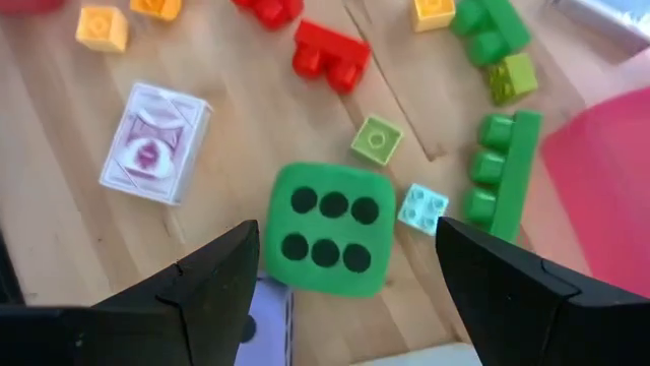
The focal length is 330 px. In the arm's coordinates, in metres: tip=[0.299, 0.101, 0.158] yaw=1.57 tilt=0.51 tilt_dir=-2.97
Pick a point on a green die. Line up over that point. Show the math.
Green die: pixel (330, 229)
Spot straight below the gripper: (355, 232)
Offset right in the picture ≈ -0.015 m
Offset up in the picture ≈ 0.002 m
Picture right, in the arm's axes = (cos(yaw), sin(yaw)) = (cos(1.57), sin(1.57)) = (0.001, 1.000)
Picture up, in the arm's axes = (-sin(yaw), cos(yaw)) = (-1.000, 0.001)
Move = offset right * picture right + offset up * picture up = -0.015 * (0.001, 1.000) + 0.002 * (-1.000, 0.001) = (-0.002, -0.015) m
New position = tip + move = (0.299, 0.101) + (-0.002, -0.015) = (0.297, 0.086) m
Distance to move = sqrt((-0.002)^2 + (-0.015)^2) = 0.015 m
Already lined up (within 0.02 m)? 0.015 < 0.02, so yes
